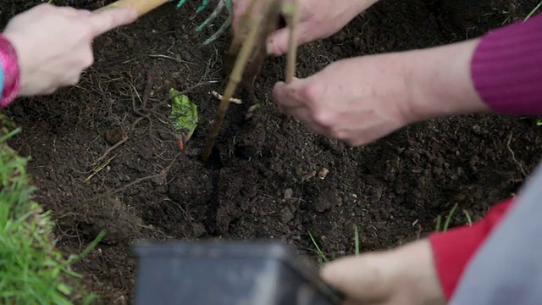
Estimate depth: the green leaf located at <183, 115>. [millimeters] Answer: Around 920 mm.
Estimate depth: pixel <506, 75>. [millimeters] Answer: Around 723 mm.
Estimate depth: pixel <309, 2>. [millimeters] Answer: Around 825 mm.
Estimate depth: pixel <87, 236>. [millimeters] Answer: Around 823 mm.
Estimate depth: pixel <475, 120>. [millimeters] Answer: Around 922 mm.
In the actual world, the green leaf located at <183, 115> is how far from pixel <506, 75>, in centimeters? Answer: Around 33.0 cm.
